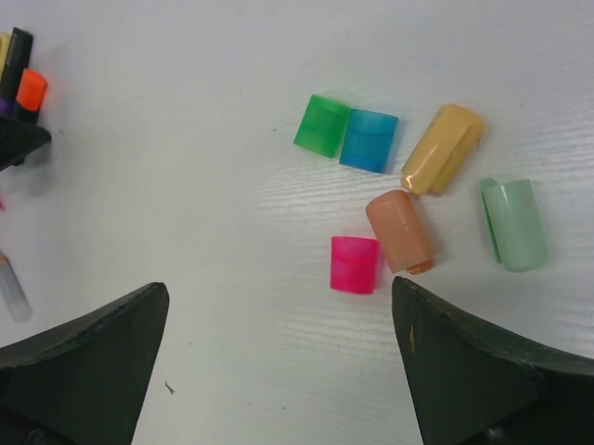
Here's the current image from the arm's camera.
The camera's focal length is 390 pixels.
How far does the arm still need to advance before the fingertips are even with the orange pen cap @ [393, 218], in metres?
0.052 metres.
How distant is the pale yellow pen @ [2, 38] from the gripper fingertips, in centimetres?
45.0 centimetres.
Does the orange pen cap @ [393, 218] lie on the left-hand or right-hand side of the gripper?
Right.
